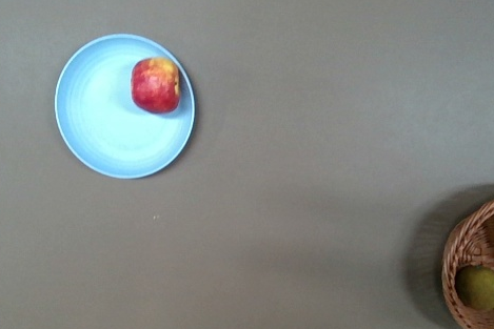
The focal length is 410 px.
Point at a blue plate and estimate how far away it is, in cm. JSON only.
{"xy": [122, 140], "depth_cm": 60.5}
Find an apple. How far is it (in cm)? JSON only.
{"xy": [155, 76], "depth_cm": 53.0}
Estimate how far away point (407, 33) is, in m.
0.586
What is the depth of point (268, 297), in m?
0.666
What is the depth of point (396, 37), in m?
0.587
